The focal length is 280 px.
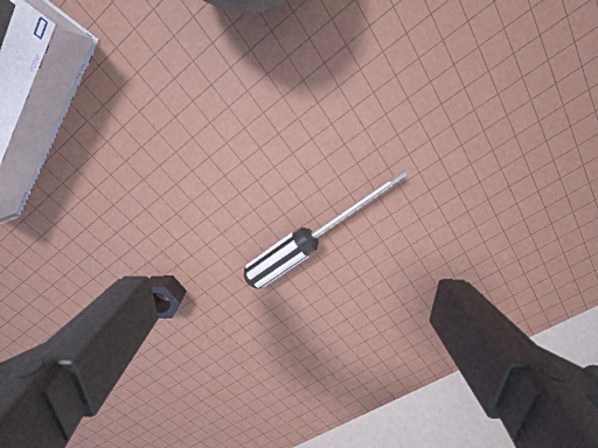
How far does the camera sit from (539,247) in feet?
0.62

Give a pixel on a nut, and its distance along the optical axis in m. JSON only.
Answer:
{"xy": [169, 291], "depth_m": 0.183}

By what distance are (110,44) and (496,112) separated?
0.21 meters

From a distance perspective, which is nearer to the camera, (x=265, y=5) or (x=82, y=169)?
(x=265, y=5)

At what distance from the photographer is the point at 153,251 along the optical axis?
18.6 centimetres

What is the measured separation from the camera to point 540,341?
1.04 metres

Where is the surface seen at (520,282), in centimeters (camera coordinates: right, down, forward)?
(15.8, 4.2, 19.9)

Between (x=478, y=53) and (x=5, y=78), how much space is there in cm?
22.3

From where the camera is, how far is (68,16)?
135 mm

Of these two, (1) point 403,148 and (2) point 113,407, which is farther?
(2) point 113,407

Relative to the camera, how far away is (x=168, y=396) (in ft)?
0.79

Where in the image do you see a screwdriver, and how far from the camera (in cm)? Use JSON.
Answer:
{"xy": [301, 243], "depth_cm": 16.6}

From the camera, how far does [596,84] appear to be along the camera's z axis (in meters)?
0.15

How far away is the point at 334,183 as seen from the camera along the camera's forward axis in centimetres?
16.9

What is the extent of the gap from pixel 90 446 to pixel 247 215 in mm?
286

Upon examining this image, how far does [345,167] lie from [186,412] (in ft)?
0.83

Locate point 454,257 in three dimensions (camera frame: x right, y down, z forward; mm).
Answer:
(106, 23, 190)

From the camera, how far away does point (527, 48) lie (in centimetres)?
14.3

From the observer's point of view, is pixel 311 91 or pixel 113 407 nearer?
pixel 311 91
